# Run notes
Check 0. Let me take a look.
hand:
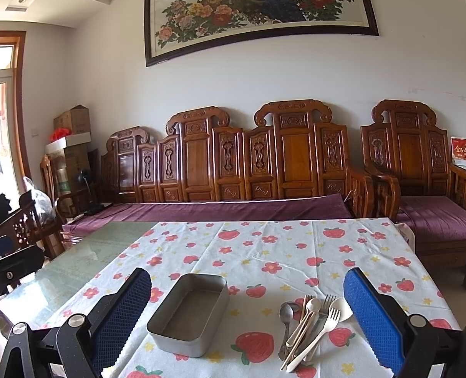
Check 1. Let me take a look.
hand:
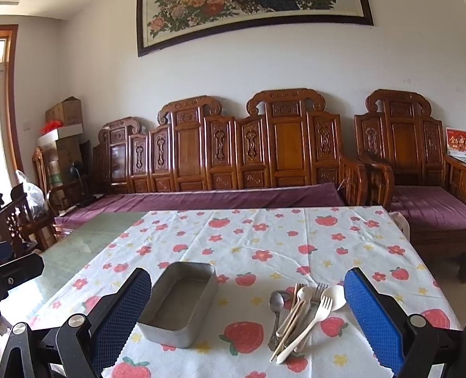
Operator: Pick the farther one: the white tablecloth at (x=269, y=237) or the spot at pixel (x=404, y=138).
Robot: The farther one is the spot at pixel (x=404, y=138).
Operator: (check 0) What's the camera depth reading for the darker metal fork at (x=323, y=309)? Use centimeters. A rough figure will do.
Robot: Around 43 cm.
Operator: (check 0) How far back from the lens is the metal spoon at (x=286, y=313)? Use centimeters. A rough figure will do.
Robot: Estimated at 44 cm.
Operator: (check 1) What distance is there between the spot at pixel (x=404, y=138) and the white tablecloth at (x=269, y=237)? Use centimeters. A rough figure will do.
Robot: My estimate is 125 cm.
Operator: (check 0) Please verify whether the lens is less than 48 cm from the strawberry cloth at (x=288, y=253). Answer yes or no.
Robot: no
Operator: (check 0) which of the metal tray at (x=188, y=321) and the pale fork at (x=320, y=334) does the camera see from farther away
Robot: That would be the metal tray.
